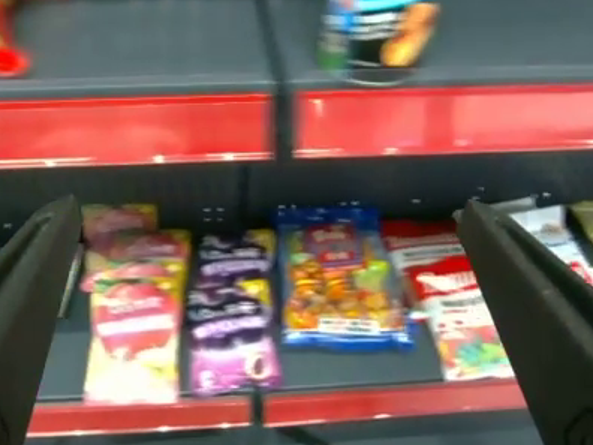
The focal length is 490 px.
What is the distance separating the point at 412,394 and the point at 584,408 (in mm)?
577

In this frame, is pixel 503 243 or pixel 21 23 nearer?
pixel 503 243

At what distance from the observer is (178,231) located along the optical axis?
29.05 inches

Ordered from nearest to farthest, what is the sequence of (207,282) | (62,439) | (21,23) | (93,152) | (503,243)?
(503,243)
(93,152)
(21,23)
(207,282)
(62,439)

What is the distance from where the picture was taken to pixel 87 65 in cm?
31.0

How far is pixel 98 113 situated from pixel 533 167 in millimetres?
712

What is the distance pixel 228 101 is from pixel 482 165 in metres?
0.59

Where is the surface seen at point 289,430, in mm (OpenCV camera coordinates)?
(-15, 402, 940)

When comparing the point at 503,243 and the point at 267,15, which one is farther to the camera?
the point at 267,15

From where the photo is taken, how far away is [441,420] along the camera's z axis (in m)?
1.00

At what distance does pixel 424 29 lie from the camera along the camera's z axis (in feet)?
0.97

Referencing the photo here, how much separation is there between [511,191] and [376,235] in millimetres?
251

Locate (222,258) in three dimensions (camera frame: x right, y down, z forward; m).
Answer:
(-0.109, 0.053, 0.707)

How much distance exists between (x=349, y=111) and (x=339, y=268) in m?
0.41

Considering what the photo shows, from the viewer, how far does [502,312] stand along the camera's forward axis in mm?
113

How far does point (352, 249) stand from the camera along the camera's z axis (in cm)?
72.0

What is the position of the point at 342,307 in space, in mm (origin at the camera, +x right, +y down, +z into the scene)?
(57, 112, 652)

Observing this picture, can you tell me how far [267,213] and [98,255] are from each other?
0.26 metres

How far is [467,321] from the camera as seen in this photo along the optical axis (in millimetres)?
663

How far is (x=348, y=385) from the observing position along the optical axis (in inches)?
23.96

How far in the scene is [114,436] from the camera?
878mm

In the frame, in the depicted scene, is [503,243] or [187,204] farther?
[187,204]

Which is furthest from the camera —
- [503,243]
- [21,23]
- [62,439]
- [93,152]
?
[62,439]
